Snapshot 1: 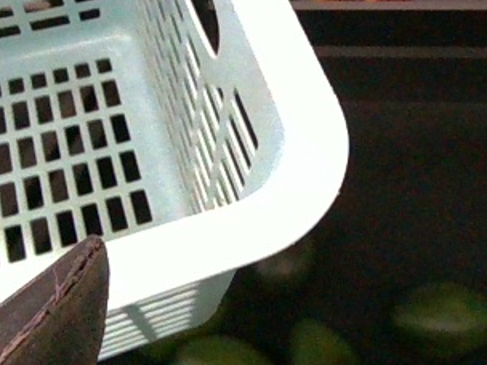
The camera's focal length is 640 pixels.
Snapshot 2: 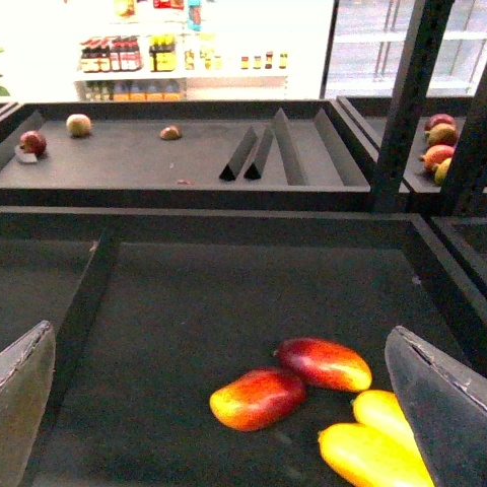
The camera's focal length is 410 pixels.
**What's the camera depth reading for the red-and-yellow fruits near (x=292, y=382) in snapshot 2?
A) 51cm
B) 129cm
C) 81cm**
A

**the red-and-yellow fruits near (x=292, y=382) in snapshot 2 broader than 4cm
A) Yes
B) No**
A

